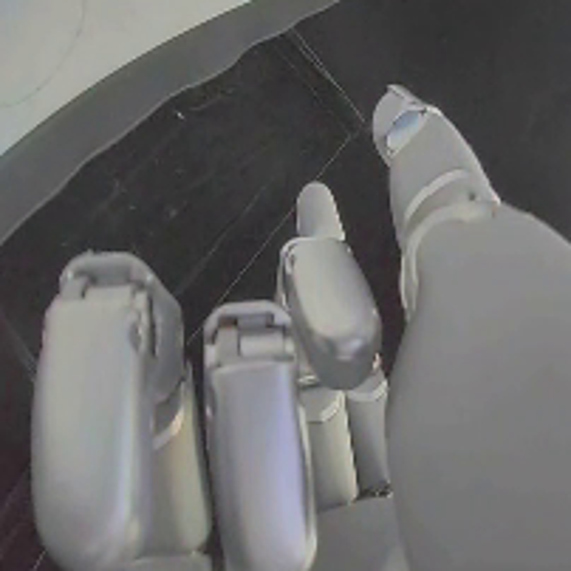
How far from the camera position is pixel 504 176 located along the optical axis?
91.1 centimetres

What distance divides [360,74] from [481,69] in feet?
1.05

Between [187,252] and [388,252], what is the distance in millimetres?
432

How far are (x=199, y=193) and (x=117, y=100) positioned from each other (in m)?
0.51

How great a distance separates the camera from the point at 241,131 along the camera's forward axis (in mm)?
789

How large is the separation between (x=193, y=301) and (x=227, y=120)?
0.974 ft

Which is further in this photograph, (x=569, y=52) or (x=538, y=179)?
(x=538, y=179)

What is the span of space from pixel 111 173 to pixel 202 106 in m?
0.20

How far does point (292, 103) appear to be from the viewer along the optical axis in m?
0.83

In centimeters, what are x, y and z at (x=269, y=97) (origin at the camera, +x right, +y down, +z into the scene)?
(-4.7, -32.4, 80.9)

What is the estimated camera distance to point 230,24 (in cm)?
30.1

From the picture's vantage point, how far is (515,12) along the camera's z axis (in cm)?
73.3

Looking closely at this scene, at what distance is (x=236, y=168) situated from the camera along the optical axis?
79.2 cm

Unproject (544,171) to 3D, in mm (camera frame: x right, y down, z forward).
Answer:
(704, -263, 866)

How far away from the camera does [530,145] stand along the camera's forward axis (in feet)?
2.80

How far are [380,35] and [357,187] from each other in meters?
0.34

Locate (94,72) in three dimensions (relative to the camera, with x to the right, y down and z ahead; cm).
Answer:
(-11.9, -9.5, 20.8)

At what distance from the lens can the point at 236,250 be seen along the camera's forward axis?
2.640 ft

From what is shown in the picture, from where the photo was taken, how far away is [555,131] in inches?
32.04
